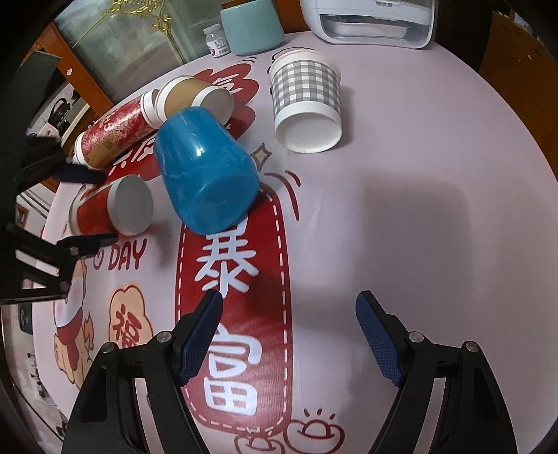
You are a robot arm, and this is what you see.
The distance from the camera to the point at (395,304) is 0.127 metres.
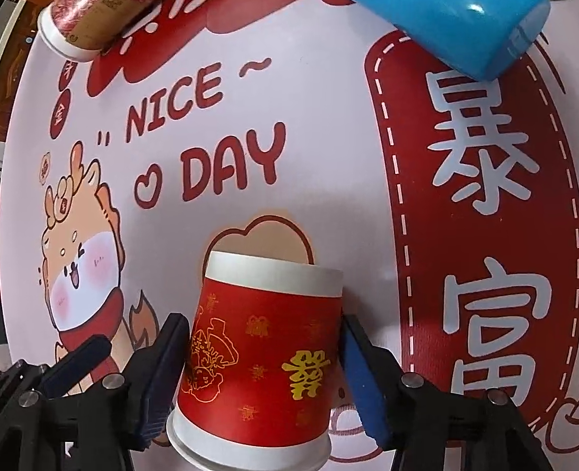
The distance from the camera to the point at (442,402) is 0.068 metres.
